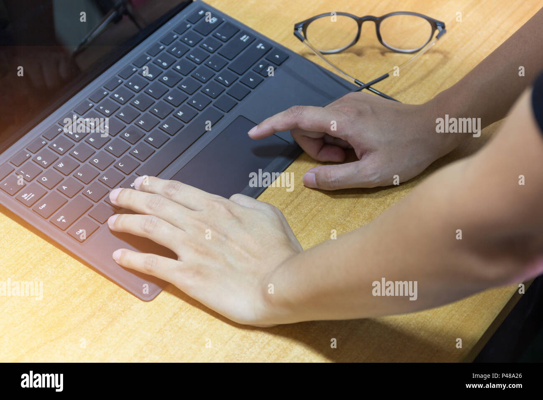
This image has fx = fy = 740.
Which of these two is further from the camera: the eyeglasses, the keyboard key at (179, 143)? the eyeglasses
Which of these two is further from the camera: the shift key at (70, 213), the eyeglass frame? the eyeglass frame
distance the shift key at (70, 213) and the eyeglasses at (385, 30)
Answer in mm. 358 mm
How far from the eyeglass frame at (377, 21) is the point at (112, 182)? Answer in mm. 303 mm
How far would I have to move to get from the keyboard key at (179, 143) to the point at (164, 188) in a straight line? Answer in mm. 50 mm
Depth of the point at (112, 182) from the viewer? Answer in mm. 587 mm
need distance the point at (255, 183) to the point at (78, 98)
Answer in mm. 167 mm
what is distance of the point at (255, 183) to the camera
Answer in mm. 608 mm
